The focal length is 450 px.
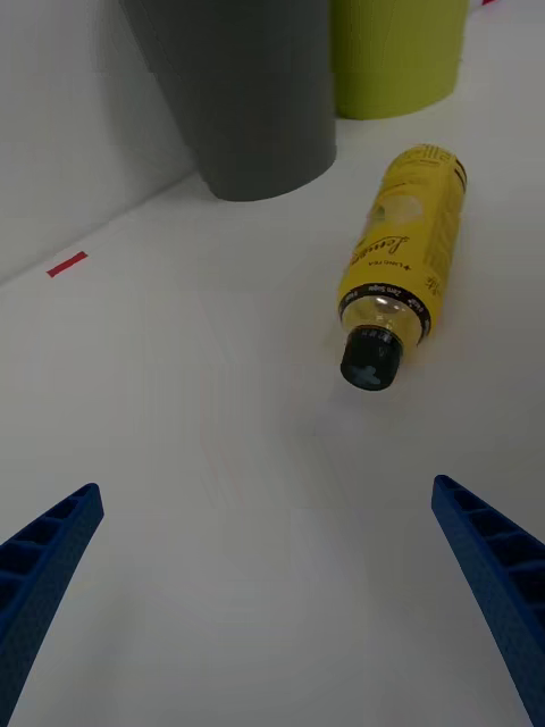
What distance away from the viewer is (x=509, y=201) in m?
0.355

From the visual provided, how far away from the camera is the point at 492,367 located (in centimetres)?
25.5

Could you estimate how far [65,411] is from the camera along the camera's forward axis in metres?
0.333

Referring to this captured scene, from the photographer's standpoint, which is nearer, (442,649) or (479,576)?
(479,576)

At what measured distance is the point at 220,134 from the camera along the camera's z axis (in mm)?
431

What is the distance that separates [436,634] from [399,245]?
19.6 cm

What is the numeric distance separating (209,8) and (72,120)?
203mm

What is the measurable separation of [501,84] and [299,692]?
619mm

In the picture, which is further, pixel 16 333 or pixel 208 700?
pixel 16 333

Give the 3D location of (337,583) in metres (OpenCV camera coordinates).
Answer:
(0.030, 0.098, 0.201)

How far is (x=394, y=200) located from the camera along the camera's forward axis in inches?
11.58

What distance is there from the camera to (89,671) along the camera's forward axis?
0.669 ft

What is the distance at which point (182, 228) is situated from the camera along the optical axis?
0.484 metres

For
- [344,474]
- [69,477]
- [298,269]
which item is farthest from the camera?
[298,269]

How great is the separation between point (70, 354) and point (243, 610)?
0.268 m

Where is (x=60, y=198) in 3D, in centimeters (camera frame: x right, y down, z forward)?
(-23.7, -18.8, 49.8)

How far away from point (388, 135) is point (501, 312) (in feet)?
1.049

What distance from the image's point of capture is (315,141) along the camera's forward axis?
17.80 inches

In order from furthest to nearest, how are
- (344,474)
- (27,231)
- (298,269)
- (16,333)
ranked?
(27,231), (16,333), (298,269), (344,474)

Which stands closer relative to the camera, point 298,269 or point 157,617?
point 157,617

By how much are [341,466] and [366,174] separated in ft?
1.107

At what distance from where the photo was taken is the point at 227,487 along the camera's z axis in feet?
0.820

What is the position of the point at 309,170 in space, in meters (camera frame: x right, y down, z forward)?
(0.040, -0.206, 0.470)
